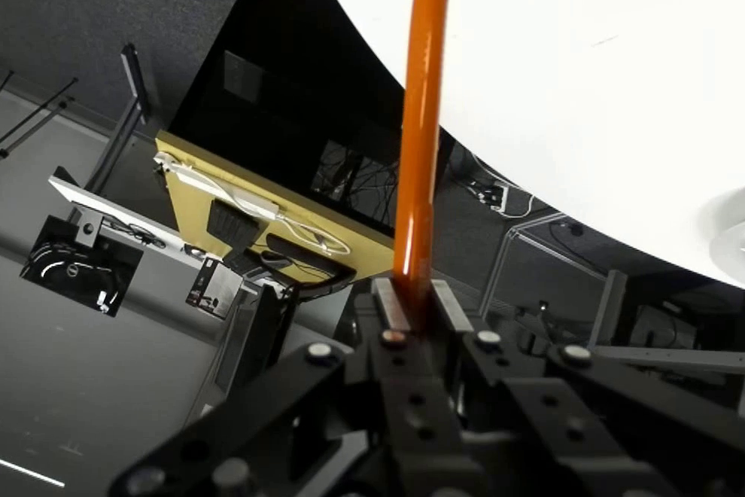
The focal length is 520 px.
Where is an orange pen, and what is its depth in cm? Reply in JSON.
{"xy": [421, 146], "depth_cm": 15.4}
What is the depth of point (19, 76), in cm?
337.4
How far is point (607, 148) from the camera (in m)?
0.494
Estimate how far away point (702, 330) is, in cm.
248.5
